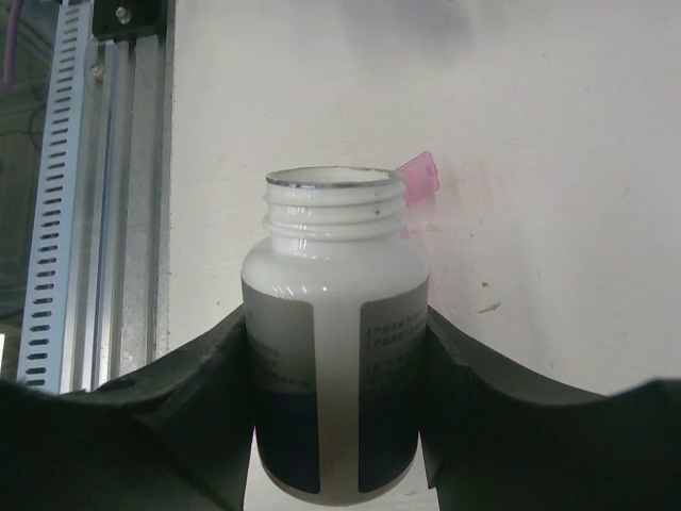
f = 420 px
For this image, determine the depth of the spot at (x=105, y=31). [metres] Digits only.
0.378
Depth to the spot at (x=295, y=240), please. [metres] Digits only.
0.095
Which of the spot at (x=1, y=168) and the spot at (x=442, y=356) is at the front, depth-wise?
spot at (x=442, y=356)
